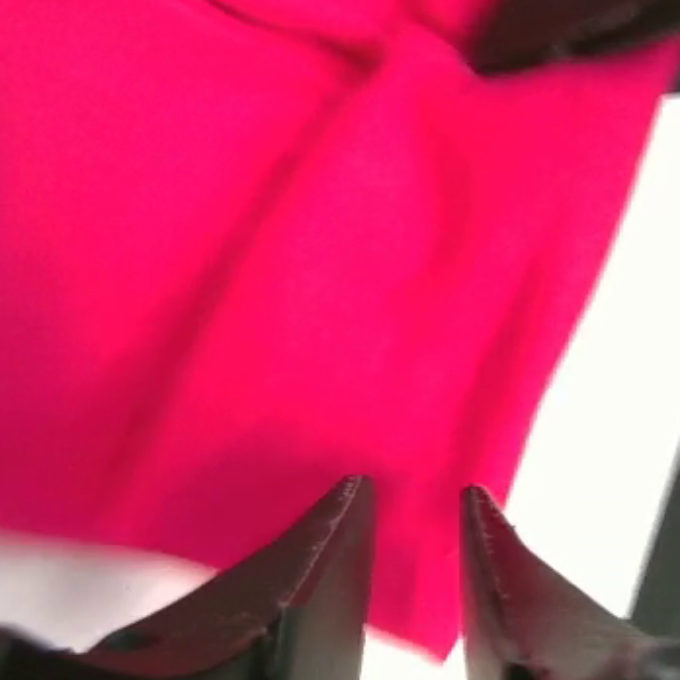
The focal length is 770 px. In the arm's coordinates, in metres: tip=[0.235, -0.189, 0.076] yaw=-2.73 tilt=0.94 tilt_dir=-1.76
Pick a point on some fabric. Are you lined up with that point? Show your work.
Fabric: pixel (194, 243)
Spot straight below the gripper: (311, 463)
Offset right in the image: about -0.021 m
Offset up in the image: about 0.050 m
Image right, in the arm's axes = (cos(yaw), sin(yaw)) = (cos(-2.73), sin(-2.73)) = (-0.916, -0.400)
Image up, in the arm's axes = (-sin(yaw), cos(yaw)) = (0.400, -0.916)
Move = offset right * image right + offset up * image up = -0.021 * (-0.916, -0.400) + 0.050 * (0.400, -0.916) = (0.039, -0.037) m
Goal = tip + move = (0.235, -0.189) + (0.039, -0.037) = (0.274, -0.226) m
Length of the move = sqrt(0.039^2 + (-0.037)^2) = 0.054 m
Lined up (within 0.02 m)? 0.054 >= 0.02, so no
